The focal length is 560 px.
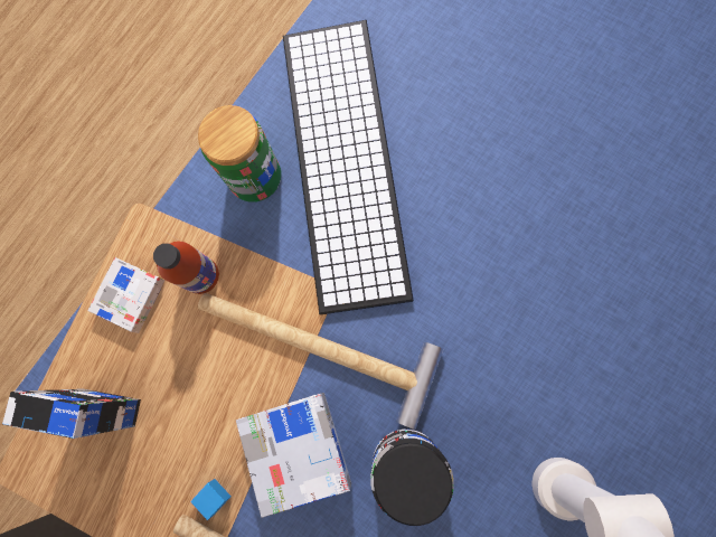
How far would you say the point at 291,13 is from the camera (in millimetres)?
1610

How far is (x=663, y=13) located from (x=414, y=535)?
80.8 cm

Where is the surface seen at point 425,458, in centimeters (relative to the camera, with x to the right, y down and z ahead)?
(7.1, 20.1, 59.9)

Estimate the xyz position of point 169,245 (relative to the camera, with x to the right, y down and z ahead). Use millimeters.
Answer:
(-230, -28, 662)

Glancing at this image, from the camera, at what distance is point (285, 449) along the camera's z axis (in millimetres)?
694

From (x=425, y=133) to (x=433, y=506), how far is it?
1.649ft

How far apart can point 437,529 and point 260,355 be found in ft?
1.057

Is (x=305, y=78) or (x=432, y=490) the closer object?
(x=432, y=490)

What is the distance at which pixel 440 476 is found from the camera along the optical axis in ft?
1.952

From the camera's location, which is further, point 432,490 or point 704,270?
point 704,270

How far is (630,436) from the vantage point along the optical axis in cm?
73.2

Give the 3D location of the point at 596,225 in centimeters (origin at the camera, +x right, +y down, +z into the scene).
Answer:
(32.4, -5.9, 78.6)

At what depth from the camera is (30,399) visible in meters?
0.608

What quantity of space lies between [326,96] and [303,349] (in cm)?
37.1

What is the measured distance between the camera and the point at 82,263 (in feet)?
4.894

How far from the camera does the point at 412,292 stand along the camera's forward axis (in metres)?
0.764

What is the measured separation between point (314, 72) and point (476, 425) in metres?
0.551

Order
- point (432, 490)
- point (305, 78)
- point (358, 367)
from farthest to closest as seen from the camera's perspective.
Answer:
point (305, 78) > point (358, 367) > point (432, 490)

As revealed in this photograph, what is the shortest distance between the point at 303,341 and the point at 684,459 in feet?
1.629

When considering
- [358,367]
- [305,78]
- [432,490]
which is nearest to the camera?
[432,490]

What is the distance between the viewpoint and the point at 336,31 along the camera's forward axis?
0.840m

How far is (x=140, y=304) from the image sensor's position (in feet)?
2.500
